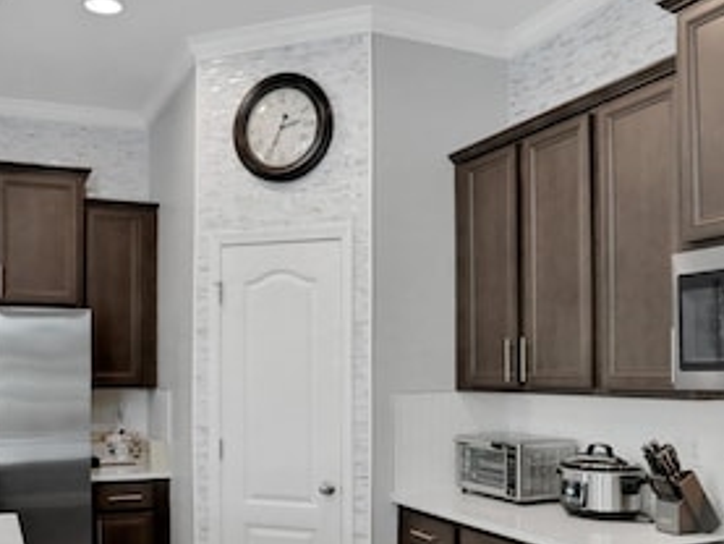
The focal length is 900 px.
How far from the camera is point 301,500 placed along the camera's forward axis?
4.03 m

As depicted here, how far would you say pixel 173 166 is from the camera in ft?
16.2

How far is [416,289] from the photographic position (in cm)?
408

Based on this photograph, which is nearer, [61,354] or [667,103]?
[667,103]

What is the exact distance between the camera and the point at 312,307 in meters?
4.10

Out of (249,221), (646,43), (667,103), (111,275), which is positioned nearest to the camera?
(667,103)

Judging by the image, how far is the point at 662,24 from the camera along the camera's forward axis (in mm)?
3446

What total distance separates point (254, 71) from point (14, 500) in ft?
7.98

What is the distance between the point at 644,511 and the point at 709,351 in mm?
912

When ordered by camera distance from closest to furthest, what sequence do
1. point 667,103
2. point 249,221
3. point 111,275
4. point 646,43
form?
point 667,103 < point 646,43 < point 249,221 < point 111,275

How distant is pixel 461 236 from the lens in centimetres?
415

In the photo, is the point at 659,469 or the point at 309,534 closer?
the point at 659,469

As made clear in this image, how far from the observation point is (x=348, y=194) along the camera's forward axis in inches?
161

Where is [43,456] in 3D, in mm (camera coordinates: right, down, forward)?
(-1625, 946, 4518)

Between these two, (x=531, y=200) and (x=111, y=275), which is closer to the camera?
(x=531, y=200)

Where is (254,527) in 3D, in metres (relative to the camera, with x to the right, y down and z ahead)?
(-0.50, 1.20, 4.12)

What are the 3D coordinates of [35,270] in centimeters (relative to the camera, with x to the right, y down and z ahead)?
(-175, 0, 483)

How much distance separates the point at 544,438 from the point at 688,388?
1.28 meters

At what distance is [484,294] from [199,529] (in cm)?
176

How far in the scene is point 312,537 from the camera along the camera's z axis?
400cm

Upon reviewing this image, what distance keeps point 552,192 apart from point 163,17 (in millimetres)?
1920

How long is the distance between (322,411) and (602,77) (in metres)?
1.86

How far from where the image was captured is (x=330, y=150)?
4148 millimetres
